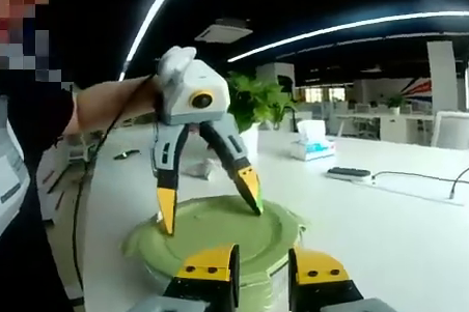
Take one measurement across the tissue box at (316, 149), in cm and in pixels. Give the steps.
Actual size ≈ 15.8 cm
Endpoints: (291, 151), (334, 149)
Size in the image = √((334 − 291)² + (151 − 149)²) = 43 px
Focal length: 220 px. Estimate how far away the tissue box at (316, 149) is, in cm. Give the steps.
Distance from the camera = focal length × actual size ÷ size in the image = 220 × 15.8 ÷ 43 = 80.8 cm
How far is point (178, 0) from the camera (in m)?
2.704
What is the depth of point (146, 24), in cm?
285.1
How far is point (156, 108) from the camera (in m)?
0.284
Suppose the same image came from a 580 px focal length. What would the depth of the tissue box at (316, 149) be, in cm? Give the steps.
Distance from the camera = focal length × actual size ÷ size in the image = 580 × 15.8 ÷ 43 = 213.1 cm
